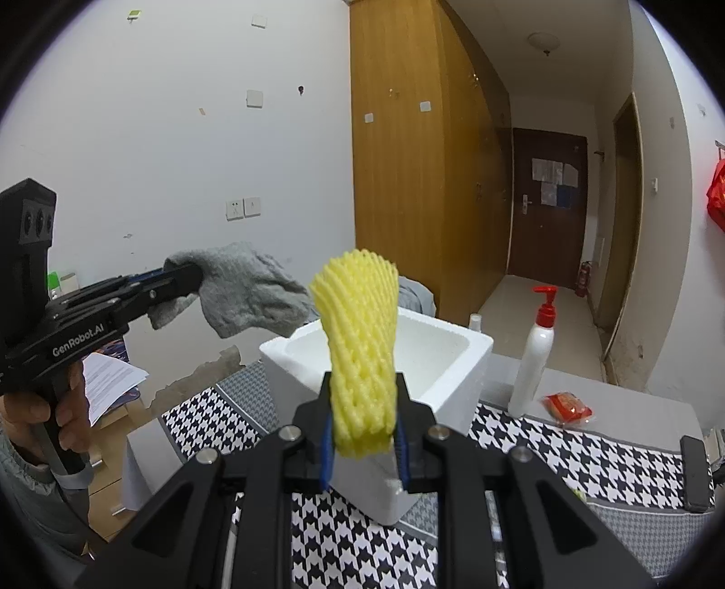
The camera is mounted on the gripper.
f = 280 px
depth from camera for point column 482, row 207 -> 193.2 centimeters
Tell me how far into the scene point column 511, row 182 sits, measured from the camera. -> 299.1 centimeters
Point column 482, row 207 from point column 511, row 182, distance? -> 169.4 centimeters
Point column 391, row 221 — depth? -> 153.8 centimeters
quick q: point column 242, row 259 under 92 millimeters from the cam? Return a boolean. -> false
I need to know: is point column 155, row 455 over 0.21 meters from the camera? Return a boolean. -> true
